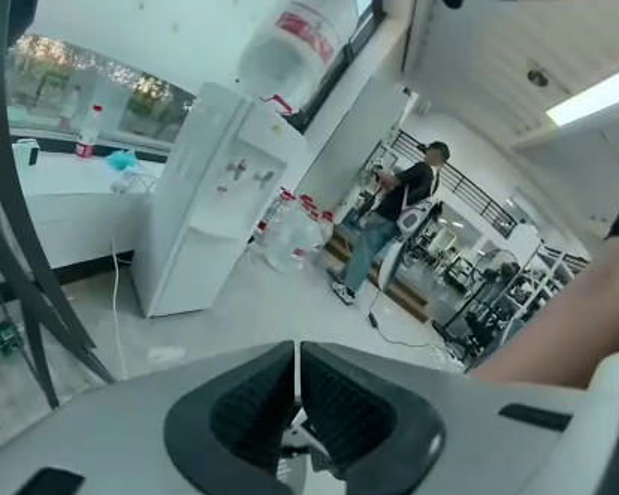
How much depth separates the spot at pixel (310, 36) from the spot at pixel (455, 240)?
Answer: Approximately 614cm.
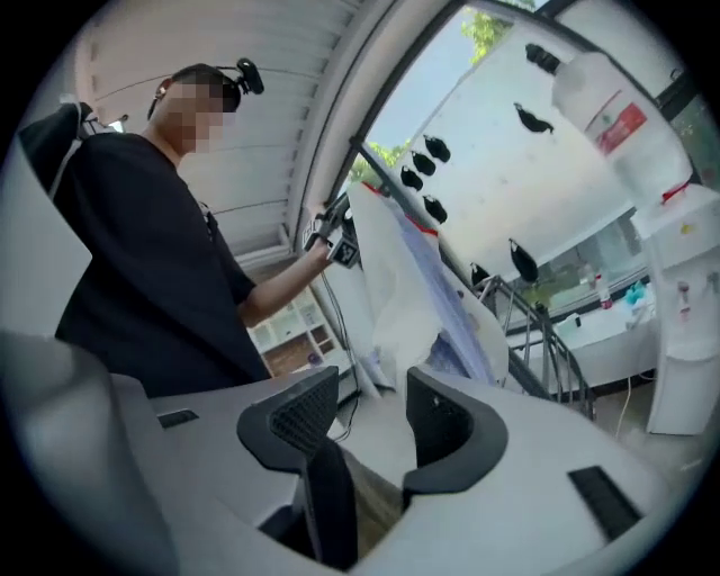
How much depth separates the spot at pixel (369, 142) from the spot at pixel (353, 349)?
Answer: Approximately 107cm.
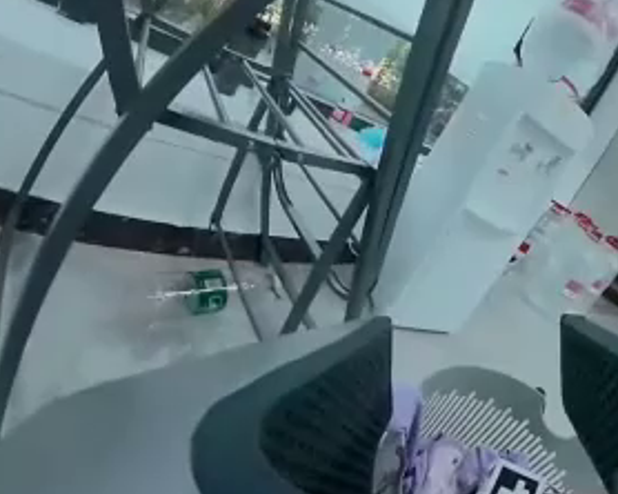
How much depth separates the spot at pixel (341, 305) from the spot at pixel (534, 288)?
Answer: Approximately 47cm.
